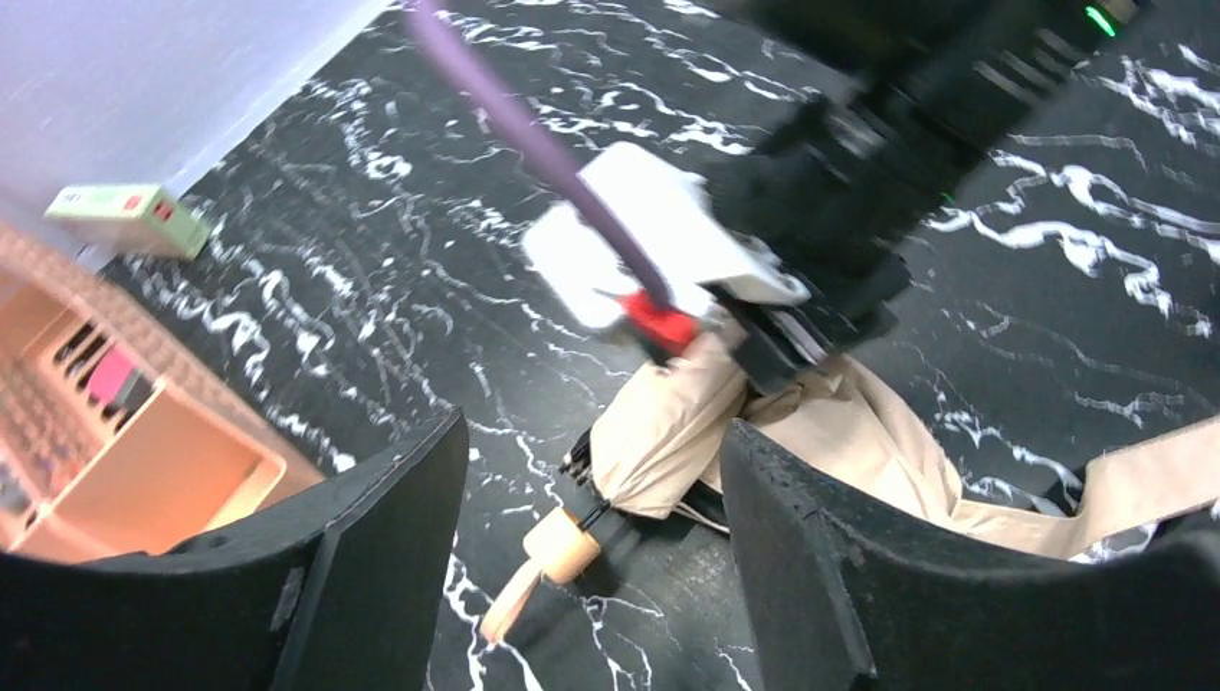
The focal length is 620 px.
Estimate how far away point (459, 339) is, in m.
0.402
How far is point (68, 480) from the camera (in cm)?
38.9
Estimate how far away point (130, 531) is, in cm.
33.6
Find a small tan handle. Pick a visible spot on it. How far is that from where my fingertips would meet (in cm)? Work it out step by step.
Where the fingertips would meet: pixel (589, 425), depth ≈ 14.9 cm
Small tan handle: pixel (561, 547), depth ≈ 27.9 cm
Forward = object depth − fingertip depth = 27.9 − 14.9 = 13.0 cm
Right of the fingertips ≈ -1.4 cm
Down from the fingertips ≈ 7.0 cm
Total distance = √(forward² + right² + down²) = √(13.0² + (-1.4)² + 7.0²) = 14.8 cm
